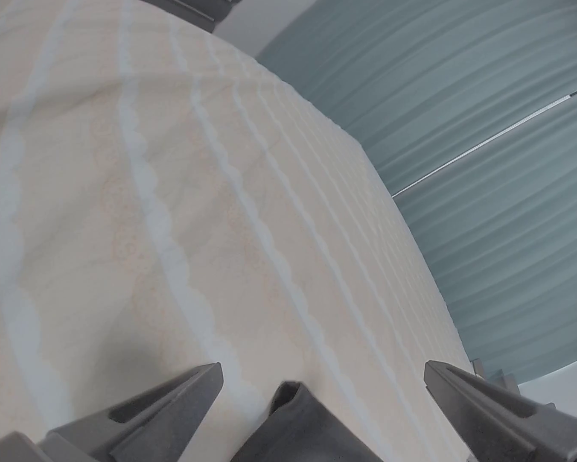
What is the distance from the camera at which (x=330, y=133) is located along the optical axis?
2.011ft

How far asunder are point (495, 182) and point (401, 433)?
135.8cm

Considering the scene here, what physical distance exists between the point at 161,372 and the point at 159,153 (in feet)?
0.422

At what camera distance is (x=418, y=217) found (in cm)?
116.8

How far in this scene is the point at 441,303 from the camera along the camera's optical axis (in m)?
0.745

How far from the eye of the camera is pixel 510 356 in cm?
87.2

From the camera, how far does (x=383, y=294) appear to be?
0.968 feet

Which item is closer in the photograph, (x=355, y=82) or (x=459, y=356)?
(x=459, y=356)

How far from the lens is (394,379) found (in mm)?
197

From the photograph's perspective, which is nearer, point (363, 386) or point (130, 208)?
point (130, 208)

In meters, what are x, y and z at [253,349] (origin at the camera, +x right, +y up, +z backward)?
(-0.021, -0.066, -0.115)

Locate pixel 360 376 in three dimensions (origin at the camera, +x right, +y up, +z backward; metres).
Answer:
(0.061, -0.128, -0.163)

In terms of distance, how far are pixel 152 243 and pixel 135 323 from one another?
4.1 cm

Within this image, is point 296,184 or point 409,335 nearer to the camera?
point 296,184

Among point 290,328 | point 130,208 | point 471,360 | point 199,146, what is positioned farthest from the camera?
point 471,360

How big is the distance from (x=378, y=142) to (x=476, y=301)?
45.62 inches

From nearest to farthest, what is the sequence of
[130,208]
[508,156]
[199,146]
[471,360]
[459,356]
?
[130,208] < [199,146] < [459,356] < [508,156] < [471,360]

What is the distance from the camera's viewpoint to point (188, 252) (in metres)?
0.120

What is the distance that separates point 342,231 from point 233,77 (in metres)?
0.272

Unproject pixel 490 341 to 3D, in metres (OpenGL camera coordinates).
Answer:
(1.295, -0.691, -0.955)

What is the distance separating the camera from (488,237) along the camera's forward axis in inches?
37.27

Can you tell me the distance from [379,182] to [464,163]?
0.623m

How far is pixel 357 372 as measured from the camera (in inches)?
6.45
